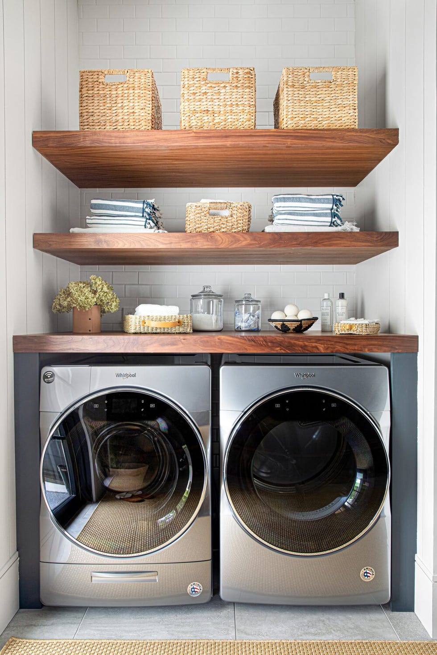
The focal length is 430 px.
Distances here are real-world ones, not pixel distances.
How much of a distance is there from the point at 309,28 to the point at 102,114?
130cm

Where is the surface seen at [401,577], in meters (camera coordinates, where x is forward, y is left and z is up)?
(1.55, -0.66, -0.90)

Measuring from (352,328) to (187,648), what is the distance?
1224 millimetres

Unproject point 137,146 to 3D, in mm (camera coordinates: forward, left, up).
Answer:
(1736, 328, 728)

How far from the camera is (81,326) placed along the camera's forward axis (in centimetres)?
186

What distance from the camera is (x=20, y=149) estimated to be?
5.36 ft

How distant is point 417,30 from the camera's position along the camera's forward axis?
5.08ft

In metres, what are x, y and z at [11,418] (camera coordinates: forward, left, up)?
(1.57, 0.75, -0.33)

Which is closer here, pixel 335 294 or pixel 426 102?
pixel 426 102

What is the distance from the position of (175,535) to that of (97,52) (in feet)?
7.82

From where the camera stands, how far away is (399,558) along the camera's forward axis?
5.08 feet

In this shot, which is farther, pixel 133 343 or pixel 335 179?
pixel 335 179

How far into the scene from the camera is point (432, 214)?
1460mm

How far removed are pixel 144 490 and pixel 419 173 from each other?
1496 millimetres

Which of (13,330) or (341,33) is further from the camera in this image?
(341,33)

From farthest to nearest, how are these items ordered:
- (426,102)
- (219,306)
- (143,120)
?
1. (219,306)
2. (143,120)
3. (426,102)

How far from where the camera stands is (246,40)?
2.29 metres

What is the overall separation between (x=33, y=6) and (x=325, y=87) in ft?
4.05

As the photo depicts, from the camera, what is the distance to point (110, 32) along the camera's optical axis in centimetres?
229

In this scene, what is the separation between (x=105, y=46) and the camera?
229cm

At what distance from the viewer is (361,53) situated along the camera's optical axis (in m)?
2.15

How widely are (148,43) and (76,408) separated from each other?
1956 mm

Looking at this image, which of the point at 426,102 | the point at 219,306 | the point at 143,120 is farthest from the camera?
the point at 219,306
